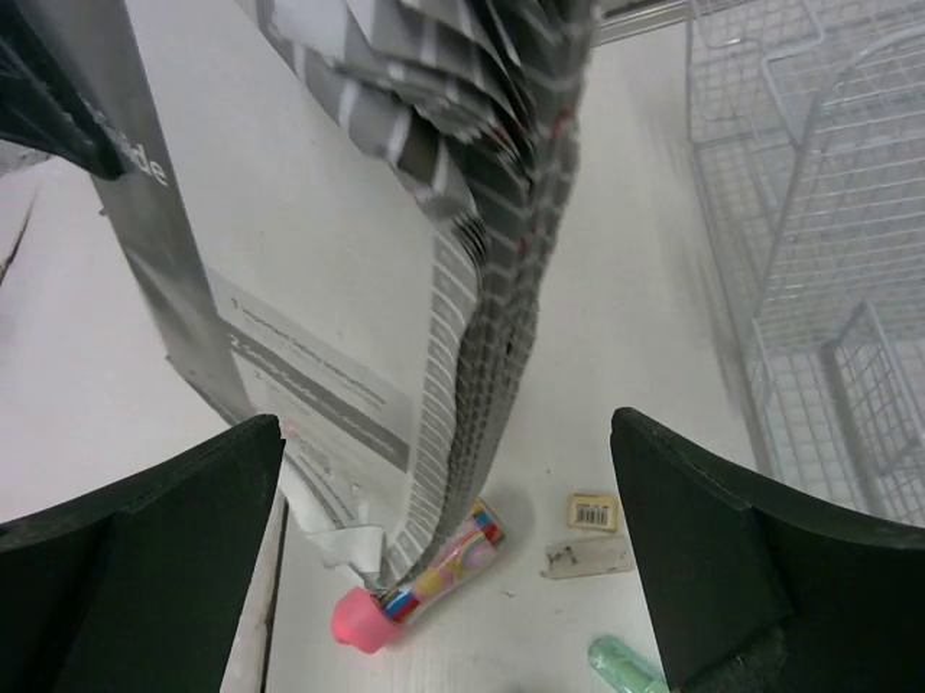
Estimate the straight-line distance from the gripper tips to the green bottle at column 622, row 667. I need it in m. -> 0.269
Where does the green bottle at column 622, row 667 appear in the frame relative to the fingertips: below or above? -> below
